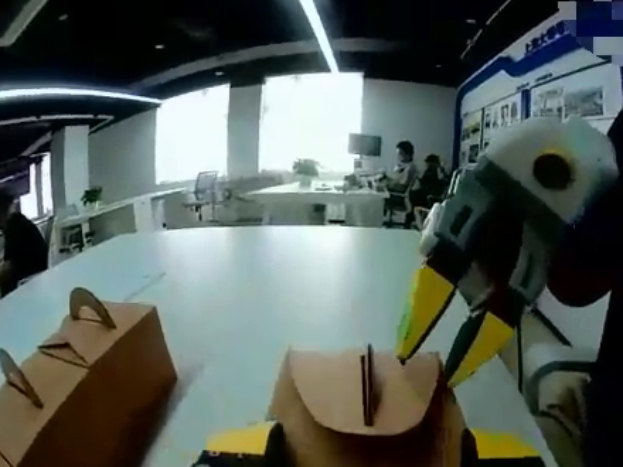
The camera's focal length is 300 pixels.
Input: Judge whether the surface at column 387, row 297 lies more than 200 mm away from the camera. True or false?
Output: true
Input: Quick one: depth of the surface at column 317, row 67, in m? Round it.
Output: 3.95 m
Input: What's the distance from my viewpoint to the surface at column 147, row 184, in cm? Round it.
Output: 457 cm
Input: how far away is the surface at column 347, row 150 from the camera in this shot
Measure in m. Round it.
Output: 4.15 m
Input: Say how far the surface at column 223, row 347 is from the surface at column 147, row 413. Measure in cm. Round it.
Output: 12 cm
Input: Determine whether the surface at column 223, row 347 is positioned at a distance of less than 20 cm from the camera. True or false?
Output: false
